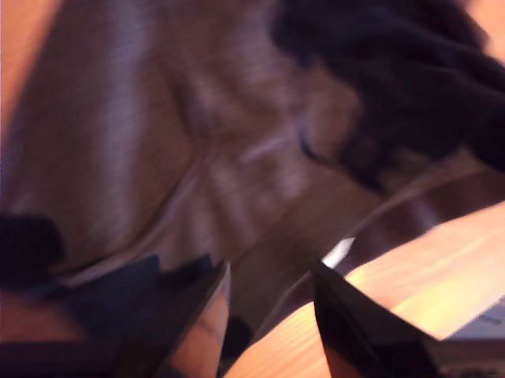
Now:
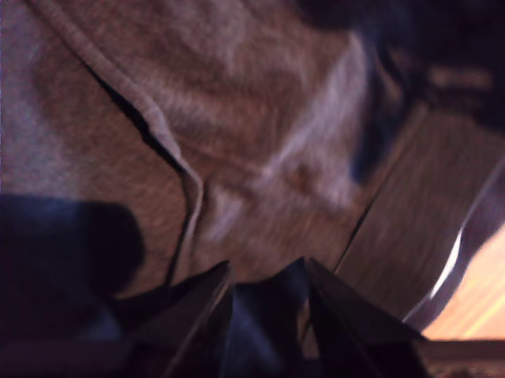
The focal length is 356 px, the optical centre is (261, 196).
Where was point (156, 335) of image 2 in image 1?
on the gripper
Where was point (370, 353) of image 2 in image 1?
on the gripper
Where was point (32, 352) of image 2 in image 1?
on the gripper
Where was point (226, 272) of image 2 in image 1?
on the gripper
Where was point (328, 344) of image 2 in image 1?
on the gripper
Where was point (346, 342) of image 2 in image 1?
on the gripper
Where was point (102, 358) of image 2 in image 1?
on the gripper
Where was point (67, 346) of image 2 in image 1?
on the gripper
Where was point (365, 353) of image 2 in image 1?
on the gripper
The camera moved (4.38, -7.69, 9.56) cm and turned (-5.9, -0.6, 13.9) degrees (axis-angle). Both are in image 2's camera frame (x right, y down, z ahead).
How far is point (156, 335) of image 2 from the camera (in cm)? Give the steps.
Same point in image 1: it moves with the camera, so can't triangulate
Depth by eye ≈ 8.1 cm
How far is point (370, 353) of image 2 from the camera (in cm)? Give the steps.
Same point in image 1: it moves with the camera, so can't triangulate
Depth by eye ≈ 7.4 cm
